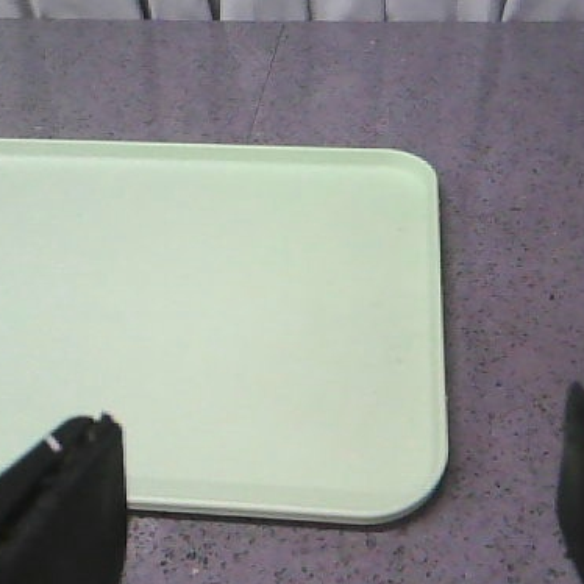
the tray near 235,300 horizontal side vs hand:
left
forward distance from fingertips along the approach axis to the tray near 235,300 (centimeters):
27.2
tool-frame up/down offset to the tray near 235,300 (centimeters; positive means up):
-9.3
